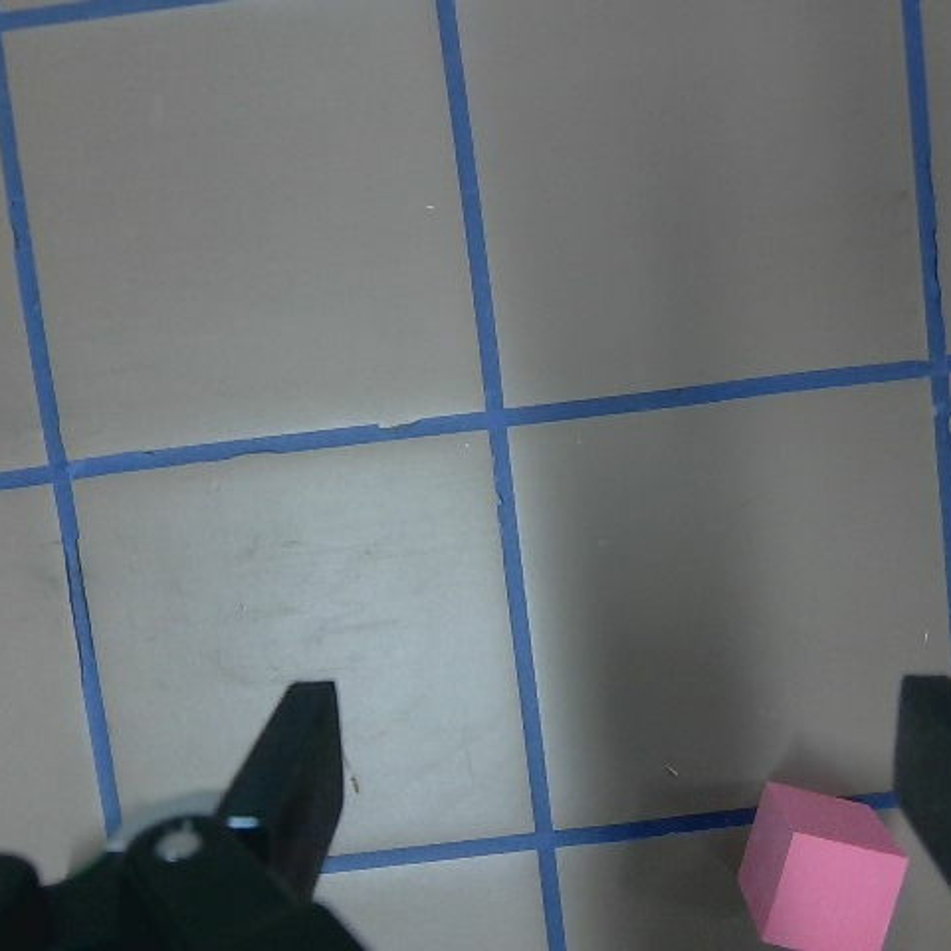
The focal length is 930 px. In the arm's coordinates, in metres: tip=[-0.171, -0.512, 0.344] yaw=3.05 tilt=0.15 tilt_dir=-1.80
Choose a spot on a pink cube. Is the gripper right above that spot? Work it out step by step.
Pink cube: pixel (823, 862)
Where the gripper would land: (575, 505)
Offset right in the picture ≈ 0.118 m
Offset up in the picture ≈ -0.172 m
Picture right, in the arm's axes = (cos(yaw), sin(yaw)) = (cos(3.05), sin(3.05)) = (-0.996, 0.091)
Picture up, in the arm's axes = (-sin(yaw), cos(yaw)) = (-0.091, -0.996)
Move = offset right × picture right + offset up × picture up = 0.118 × (-0.996, 0.091) + (-0.172) × (-0.091, -0.996) = (-0.102, 0.182) m
Target = tip + move = (-0.171, -0.512) + (-0.102, 0.182) = (-0.273, -0.330) m
Length of the move = √((-0.102)² + 0.182²) = 0.209 m
Lined up (within 0.02 m)? 0.209 ≥ 0.02, so no
